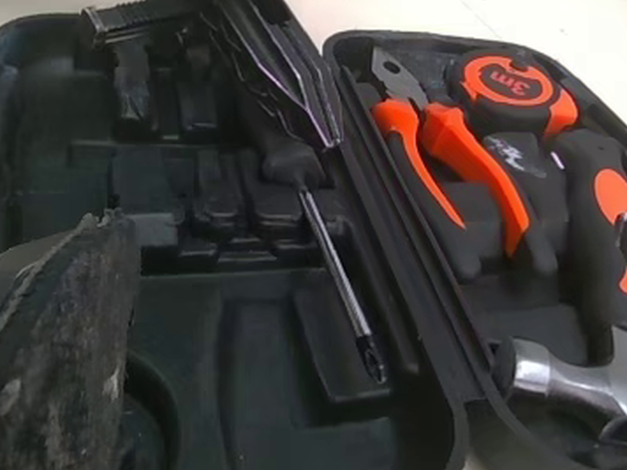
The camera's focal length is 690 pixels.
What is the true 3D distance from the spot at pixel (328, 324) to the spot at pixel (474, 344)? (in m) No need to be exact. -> approximately 0.05 m
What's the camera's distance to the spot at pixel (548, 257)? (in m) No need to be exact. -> approximately 0.26 m
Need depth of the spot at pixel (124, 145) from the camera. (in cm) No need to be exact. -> approximately 28 cm
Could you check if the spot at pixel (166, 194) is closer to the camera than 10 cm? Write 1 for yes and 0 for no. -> 0
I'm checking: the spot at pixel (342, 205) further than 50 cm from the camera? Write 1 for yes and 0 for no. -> 0
